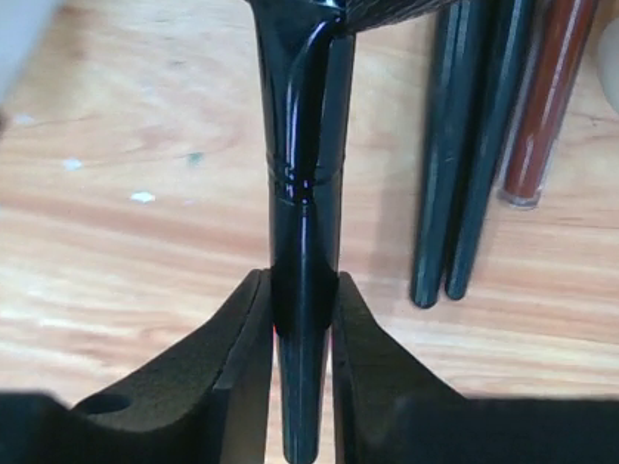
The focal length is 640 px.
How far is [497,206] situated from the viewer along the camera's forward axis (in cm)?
20.7

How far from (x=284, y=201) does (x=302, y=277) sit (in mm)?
18

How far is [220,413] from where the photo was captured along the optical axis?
7.2cm

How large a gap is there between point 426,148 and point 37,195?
0.14 m

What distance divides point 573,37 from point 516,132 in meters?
0.03

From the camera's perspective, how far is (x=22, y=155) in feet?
0.72

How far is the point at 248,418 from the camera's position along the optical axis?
0.308ft

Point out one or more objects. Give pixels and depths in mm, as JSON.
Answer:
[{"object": "black fan brush", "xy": [303, 104], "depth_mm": 107}, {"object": "reddish-brown stick", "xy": [551, 89], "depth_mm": 173}]

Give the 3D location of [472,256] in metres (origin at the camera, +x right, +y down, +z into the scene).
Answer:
(0.054, 0.008, 0.208)

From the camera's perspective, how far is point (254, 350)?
0.10m

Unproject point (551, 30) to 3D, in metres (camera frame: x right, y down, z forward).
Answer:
(0.065, -0.054, 0.165)

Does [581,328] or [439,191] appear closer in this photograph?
[439,191]

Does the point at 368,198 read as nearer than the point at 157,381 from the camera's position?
No

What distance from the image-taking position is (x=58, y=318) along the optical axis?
25.8cm

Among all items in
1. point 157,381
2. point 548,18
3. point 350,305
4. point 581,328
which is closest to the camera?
point 157,381

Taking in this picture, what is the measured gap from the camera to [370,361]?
9.1 cm

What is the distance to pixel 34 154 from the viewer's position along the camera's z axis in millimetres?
219

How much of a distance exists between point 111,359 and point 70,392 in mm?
31
